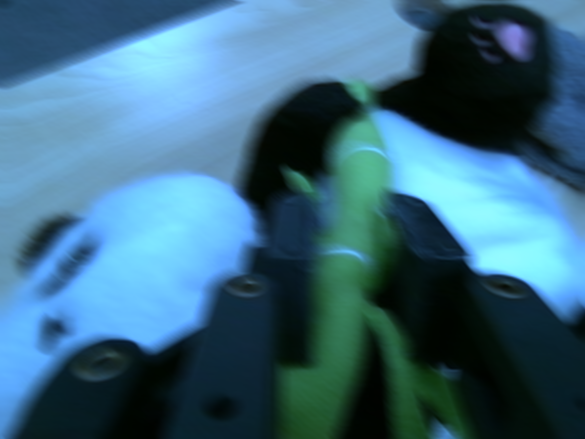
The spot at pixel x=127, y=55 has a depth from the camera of 11.2 inches.
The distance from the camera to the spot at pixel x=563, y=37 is 9.4 inches.
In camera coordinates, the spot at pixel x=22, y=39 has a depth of 45.7 inches.
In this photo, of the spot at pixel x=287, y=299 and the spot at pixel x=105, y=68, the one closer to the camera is the spot at pixel x=287, y=299.
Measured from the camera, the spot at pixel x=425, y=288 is 3.0 inches away.
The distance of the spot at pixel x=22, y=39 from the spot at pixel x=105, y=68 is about 46.0 inches.
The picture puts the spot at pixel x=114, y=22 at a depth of 47.6 inches.
